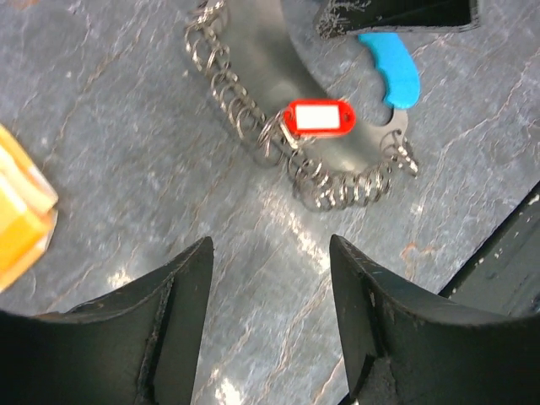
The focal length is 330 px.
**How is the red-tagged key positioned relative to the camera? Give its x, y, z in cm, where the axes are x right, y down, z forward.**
(2.8, -5.4, 20.8)

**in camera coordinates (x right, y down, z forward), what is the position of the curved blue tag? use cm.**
(8.3, -9.8, 23.0)

